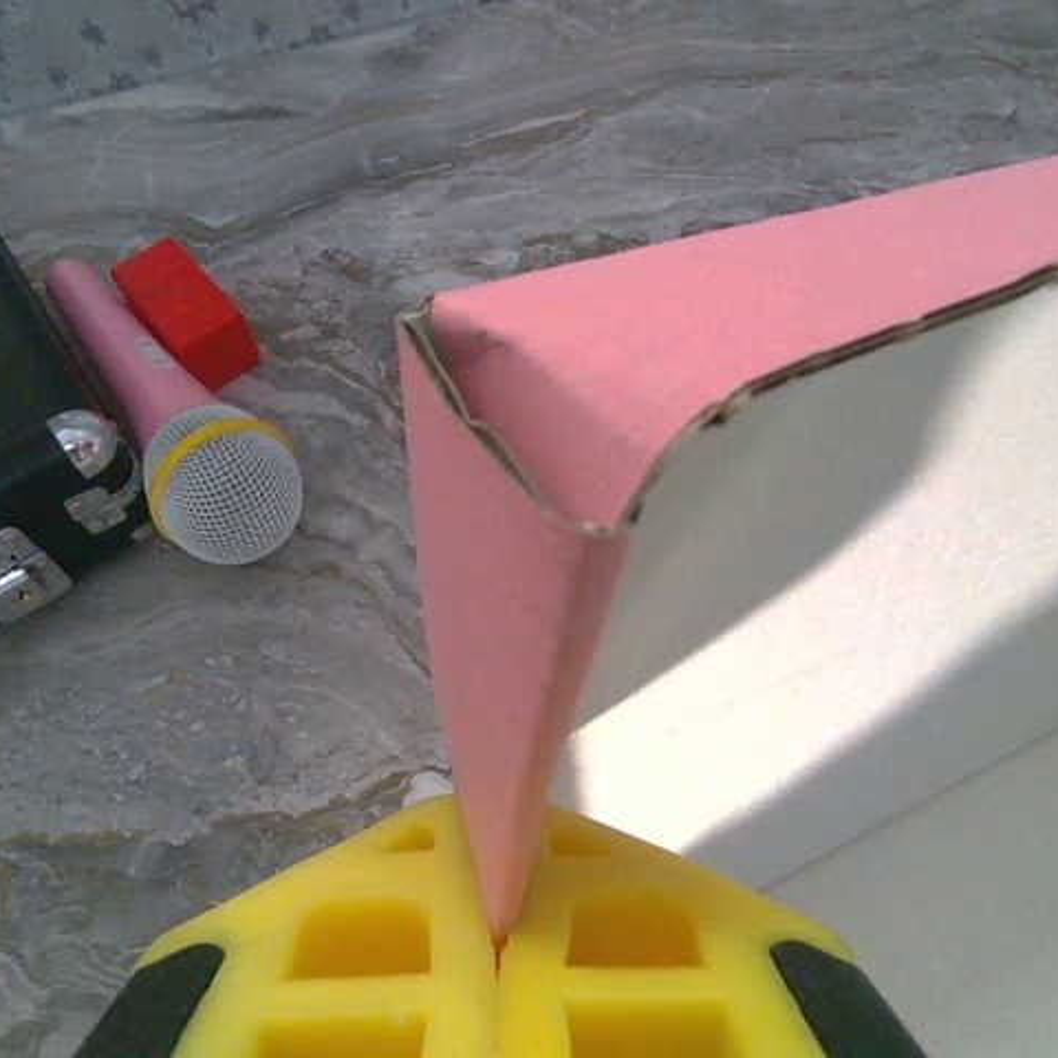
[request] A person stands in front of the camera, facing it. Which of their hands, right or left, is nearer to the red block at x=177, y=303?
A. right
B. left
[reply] A.
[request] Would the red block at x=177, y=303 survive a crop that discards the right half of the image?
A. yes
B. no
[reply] A.
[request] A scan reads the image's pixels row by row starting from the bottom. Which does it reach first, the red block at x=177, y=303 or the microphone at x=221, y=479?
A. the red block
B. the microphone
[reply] B.
